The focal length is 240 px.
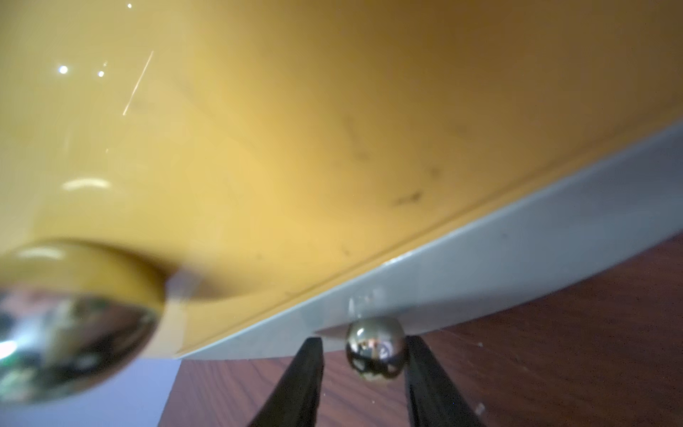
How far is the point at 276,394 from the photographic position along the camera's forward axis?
0.064 metres

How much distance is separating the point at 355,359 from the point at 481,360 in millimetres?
72

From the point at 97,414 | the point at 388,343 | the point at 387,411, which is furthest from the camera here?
the point at 97,414

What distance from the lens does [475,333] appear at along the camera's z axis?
4.64 inches

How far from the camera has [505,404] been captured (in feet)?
0.331

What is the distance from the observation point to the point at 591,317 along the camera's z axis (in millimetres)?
93

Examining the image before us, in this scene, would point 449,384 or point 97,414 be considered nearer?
point 449,384

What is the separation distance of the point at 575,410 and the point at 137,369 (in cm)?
54.8

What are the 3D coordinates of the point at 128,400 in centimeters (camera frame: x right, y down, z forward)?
(-35.1, 27.3, 37.7)

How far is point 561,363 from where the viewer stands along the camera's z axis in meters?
0.094

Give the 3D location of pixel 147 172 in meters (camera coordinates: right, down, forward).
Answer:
(-0.037, -0.007, 0.043)

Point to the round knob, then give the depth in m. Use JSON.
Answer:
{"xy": [374, 351], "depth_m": 0.076}

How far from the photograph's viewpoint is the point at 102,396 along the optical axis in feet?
1.189

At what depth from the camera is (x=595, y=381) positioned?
0.087 meters

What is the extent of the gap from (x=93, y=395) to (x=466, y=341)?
1.764ft

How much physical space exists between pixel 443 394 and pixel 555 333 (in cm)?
6.9

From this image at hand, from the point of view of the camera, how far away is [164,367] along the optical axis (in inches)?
15.82

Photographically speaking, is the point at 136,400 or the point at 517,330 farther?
the point at 136,400
